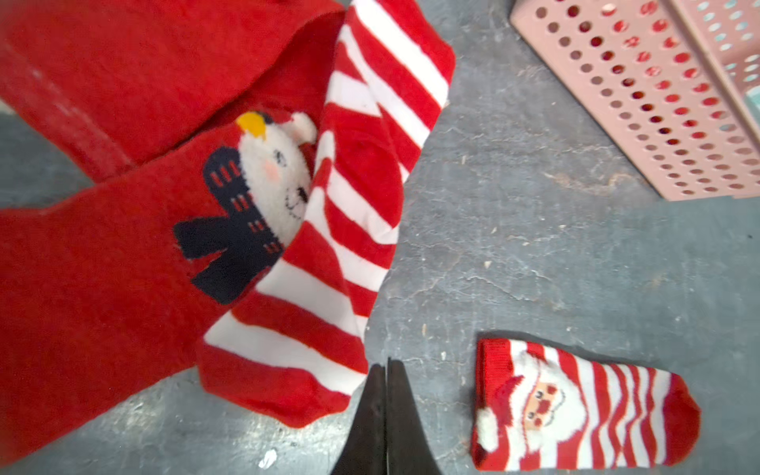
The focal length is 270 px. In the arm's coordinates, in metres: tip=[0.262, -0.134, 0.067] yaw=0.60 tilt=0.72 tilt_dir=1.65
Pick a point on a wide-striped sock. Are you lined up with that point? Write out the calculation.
Wide-striped sock: at (568, 413)
Where the gripper would land, going straight down: (357, 355)
Gap right in the image ≈ 0.158 m
Gap up in the image ≈ -0.056 m
Image right, in the arm's axes = (cos(yaw), sin(yaw)) = (cos(0.60), sin(0.60)) = (0.825, 0.565)
Image up, in the arm's axes = (-sin(yaw), cos(yaw)) = (-0.565, 0.825)
Move = gap right · image right + gap up · image up = 0.158 · (0.825, 0.565) + (-0.056) · (-0.565, 0.825) = (0.162, 0.043) m
New position = tip + move = (0.262, -0.134) + (0.162, 0.043) = (0.424, -0.091) m
Distance to move = √(0.162² + 0.043²) = 0.168 m
Lined up (within 0.02 m)? 0.168 ≥ 0.02, so no
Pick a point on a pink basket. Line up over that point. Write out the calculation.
Pink basket: at (658, 65)
Where the gripper would land, going straight down: (357, 355)
Gap right in the image ≈ 0.214 m
Gap up in the image ≈ 0.175 m
Image right, in the arm's axes = (cos(yaw), sin(yaw)) = (cos(0.60), sin(0.60)) = (0.825, 0.565)
Image up, in the arm's axes = (-sin(yaw), cos(yaw)) = (-0.565, 0.825)
Move = gap right · image right + gap up · image up = 0.214 · (0.825, 0.565) + 0.175 · (-0.565, 0.825) = (0.078, 0.265) m
New position = tip + move = (0.262, -0.134) + (0.078, 0.265) = (0.340, 0.131) m
Distance to move = √(0.078² + 0.265²) = 0.276 m
Already lined up (within 0.02 m)? 0.276 ≥ 0.02, so no
